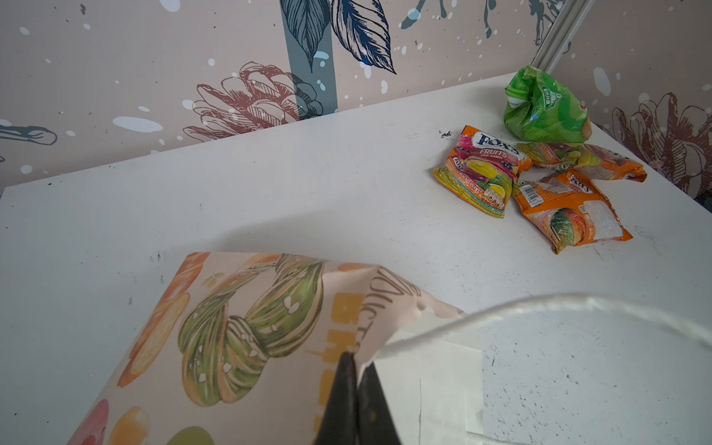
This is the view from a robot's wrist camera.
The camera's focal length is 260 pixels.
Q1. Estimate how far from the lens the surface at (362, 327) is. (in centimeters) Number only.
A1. 11.6

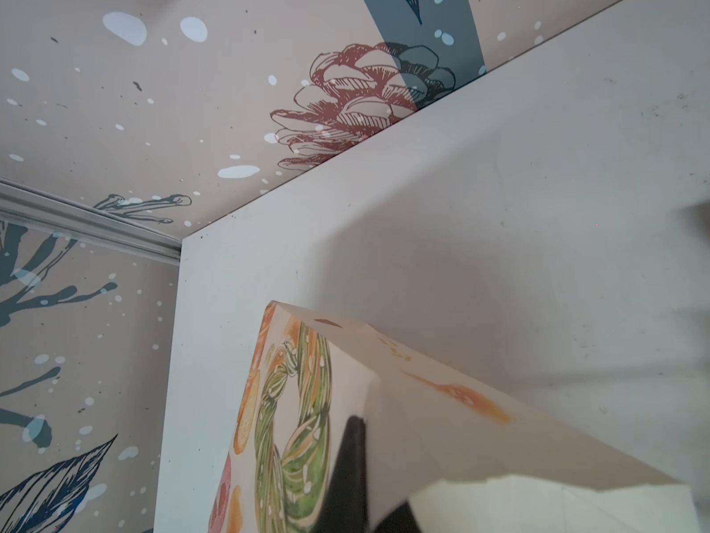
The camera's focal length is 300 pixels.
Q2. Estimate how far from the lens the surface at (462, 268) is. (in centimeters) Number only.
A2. 30.2

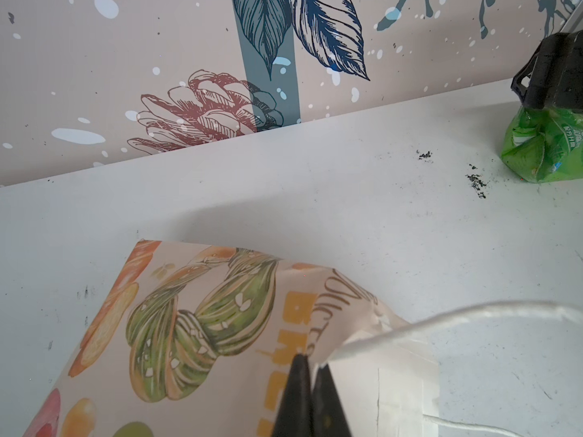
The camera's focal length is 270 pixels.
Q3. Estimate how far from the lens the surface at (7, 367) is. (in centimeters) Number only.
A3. 33.2

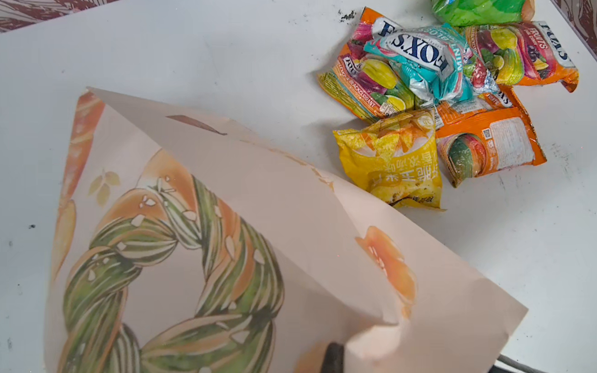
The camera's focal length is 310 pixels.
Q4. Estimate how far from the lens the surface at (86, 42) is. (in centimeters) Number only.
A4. 45.0

